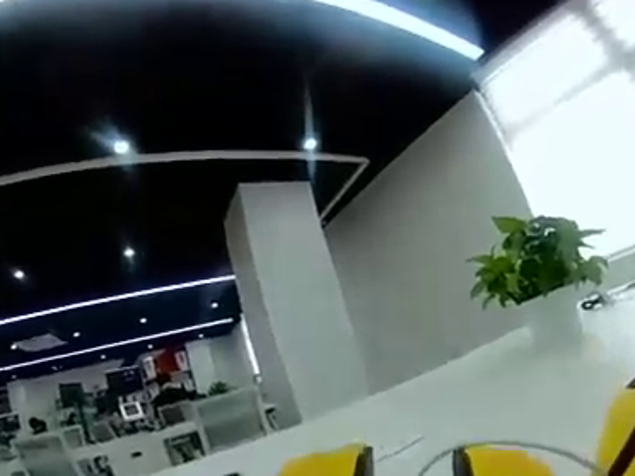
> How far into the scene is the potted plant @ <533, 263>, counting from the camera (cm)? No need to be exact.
68 cm.
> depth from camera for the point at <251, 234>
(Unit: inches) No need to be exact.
106 in.
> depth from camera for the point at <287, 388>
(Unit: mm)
2335 mm.
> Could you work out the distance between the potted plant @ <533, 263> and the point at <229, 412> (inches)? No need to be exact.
65 in.
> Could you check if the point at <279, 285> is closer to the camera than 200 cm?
No.
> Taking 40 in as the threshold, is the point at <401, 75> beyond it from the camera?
Yes.
